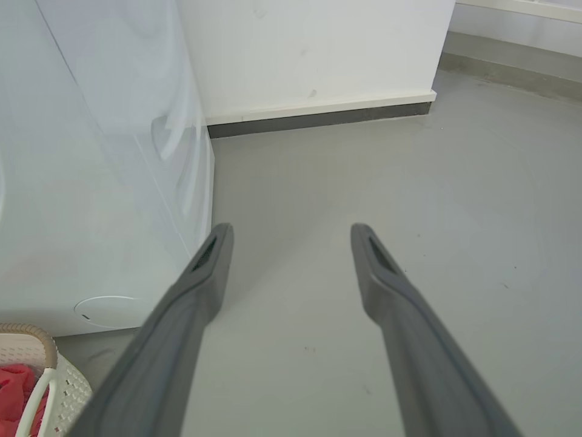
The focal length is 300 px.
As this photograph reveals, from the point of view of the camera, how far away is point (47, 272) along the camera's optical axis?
35.8cm

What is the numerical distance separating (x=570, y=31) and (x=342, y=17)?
1095 mm

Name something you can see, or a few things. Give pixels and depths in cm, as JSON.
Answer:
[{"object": "dark skirting strip", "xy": [318, 118], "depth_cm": 94.4}, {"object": "washing machine", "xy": [82, 169], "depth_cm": 25.9}, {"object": "basket", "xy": [31, 340], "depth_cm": 37.8}]

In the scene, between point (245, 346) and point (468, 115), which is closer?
point (245, 346)

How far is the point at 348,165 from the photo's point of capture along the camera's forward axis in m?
0.823

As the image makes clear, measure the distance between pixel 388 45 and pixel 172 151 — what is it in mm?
691

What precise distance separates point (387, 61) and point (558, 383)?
32.27 inches

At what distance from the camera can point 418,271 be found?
0.590 meters

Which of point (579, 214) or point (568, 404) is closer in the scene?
point (568, 404)

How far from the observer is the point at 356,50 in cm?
81.3

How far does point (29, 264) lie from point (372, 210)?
62.3cm

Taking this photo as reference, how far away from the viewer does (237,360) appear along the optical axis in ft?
1.602

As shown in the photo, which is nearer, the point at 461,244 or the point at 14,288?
the point at 14,288

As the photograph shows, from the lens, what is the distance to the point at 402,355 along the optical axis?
0.234 ft

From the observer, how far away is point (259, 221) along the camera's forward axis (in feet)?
2.293

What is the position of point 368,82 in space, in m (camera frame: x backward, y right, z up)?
(-0.884, 0.230, 0.404)

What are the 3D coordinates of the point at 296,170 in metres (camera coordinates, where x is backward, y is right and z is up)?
(-0.822, 0.017, 0.134)

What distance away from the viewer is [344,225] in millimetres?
679
